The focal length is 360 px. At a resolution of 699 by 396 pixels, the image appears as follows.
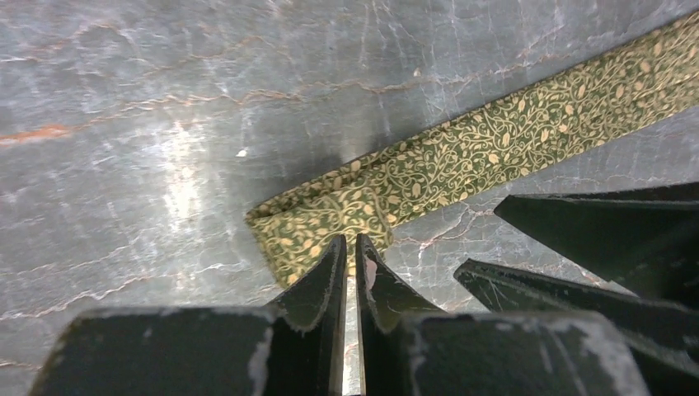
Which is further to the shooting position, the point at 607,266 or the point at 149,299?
the point at 149,299

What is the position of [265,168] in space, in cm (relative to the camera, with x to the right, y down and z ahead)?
(-4.8, -1.6, 19.3)

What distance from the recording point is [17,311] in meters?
0.180

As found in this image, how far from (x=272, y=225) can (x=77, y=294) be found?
0.370 ft

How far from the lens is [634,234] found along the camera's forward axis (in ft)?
0.452

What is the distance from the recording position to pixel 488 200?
0.761ft

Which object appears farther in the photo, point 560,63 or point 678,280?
point 560,63

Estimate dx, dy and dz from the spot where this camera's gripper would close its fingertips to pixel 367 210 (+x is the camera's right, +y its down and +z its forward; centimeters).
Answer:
(0.8, -1.3, 2.5)

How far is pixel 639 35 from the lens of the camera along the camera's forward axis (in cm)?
23.1

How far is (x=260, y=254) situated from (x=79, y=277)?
0.092m

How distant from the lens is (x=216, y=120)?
0.181 meters

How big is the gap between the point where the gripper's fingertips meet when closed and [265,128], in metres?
0.082

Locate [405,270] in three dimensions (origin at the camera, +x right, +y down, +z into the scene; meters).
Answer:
(0.032, 0.046, 0.229)

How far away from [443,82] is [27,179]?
0.716 feet

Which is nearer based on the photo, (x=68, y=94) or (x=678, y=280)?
(x=678, y=280)

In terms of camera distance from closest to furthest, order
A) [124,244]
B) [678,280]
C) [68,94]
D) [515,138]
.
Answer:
[678,280] < [68,94] < [124,244] < [515,138]

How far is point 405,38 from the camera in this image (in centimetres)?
19.4

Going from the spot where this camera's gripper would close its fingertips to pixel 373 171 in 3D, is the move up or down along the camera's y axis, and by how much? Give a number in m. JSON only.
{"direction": "up", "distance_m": 0.034}

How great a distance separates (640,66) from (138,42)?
28.7cm

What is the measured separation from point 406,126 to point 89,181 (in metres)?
0.167

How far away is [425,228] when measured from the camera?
225 mm

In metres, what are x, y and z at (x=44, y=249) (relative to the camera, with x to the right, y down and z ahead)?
(-0.155, 0.025, 0.176)

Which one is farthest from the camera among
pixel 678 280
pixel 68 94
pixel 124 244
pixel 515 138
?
pixel 515 138

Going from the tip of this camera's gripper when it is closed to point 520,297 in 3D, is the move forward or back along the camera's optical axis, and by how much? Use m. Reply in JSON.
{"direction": "back", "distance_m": 0.022}

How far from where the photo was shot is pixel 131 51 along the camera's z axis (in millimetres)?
165

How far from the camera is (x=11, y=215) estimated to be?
0.169 m

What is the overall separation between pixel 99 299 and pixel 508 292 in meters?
0.202
